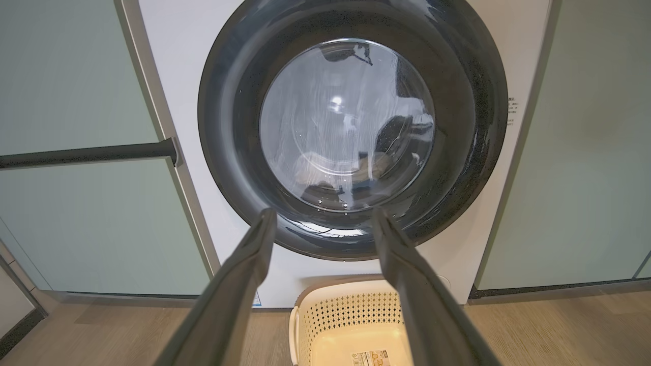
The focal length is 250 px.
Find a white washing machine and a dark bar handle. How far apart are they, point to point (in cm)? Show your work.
White washing machine: pixel (351, 115), depth: about 42.0 cm
Dark bar handle: pixel (156, 149), depth: about 46.7 cm
Difference across the image: about 36.8 cm
Depth difference = 46.7 - 42.0 = 4.7 cm
Straight-line distance = sqrt(difference across the image^2 + depth difference^2) = sqrt(36.8^2 + 4.7^2) = 37.1 cm
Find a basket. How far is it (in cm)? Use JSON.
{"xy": [347, 323], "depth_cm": 61.2}
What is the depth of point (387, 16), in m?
0.320
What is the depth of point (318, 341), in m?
0.593
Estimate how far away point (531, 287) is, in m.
0.602
